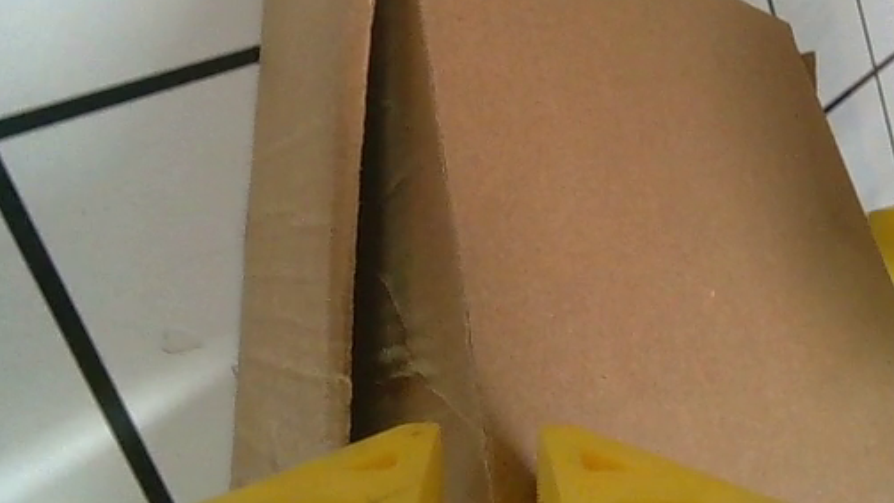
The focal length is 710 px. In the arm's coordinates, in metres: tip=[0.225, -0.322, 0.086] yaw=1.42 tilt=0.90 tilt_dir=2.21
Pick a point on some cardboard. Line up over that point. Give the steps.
Cardboard: pixel (608, 224)
Going straight down, the gripper lands at: (487, 457)
Offset right in the image: about 0.034 m
Offset up in the image: about 0.035 m
Image right, in the arm's axes = (cos(yaw), sin(yaw)) = (cos(1.42), sin(1.42)) = (0.150, 0.989)
Image up, in the arm's axes = (-sin(yaw), cos(yaw)) = (-0.989, 0.150)
Move = offset right * image right + offset up * image up = 0.034 * (0.150, 0.989) + 0.035 * (-0.989, 0.150) = (-0.030, 0.039) m
New position = tip + move = (0.225, -0.322) + (-0.030, 0.039) = (0.195, -0.283) m
Length of the move = sqrt((-0.030)^2 + 0.039^2) = 0.049 m
Already lined up (within 0.02 m)? 0.049 >= 0.02, so no
